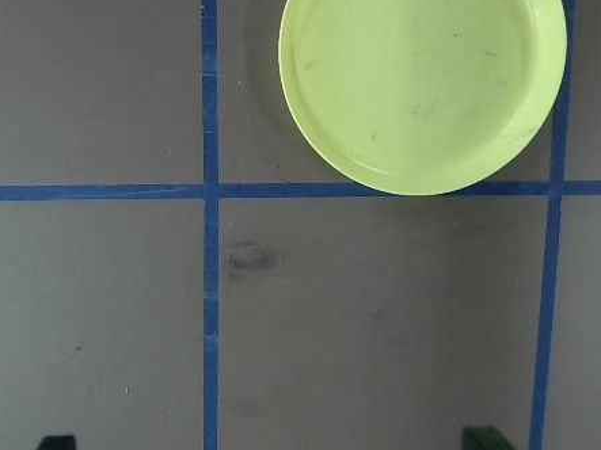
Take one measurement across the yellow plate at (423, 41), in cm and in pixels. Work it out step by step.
Real span ≈ 18.4 cm
Opposite edges: (287, 0), (556, 90)
Span in the image = sqrt((556 - 287)^2 + (90 - 0)^2) = 284 px
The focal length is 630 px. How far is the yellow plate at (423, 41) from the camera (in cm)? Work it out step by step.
Distance from the camera = focal length * real span / span in the image = 630 * 18.4 / 284 = 40.8 cm
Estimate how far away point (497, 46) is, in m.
0.414
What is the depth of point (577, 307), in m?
0.445
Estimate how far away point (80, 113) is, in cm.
41.4
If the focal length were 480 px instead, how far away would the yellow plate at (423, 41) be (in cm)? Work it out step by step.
Distance from the camera = focal length * real span / span in the image = 480 * 18.4 / 284 = 31.1 cm
